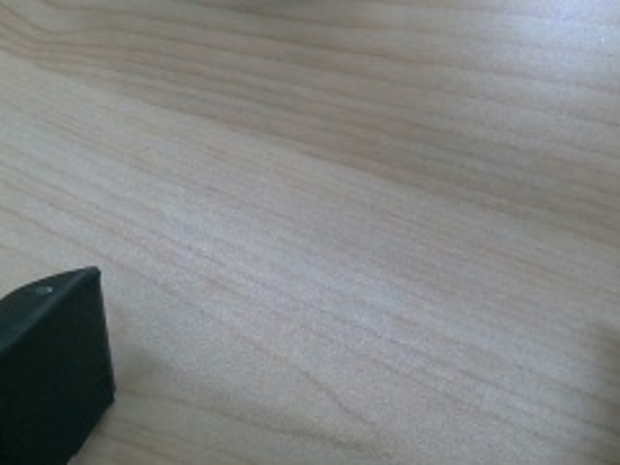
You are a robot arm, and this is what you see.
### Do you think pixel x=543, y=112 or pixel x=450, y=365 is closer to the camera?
pixel x=450, y=365

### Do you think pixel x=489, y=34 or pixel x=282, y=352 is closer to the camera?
pixel x=282, y=352

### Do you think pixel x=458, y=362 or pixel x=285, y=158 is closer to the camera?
pixel x=458, y=362

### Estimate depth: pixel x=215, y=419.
approx. 0.093 metres

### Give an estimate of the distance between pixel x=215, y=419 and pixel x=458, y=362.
approx. 0.043 metres

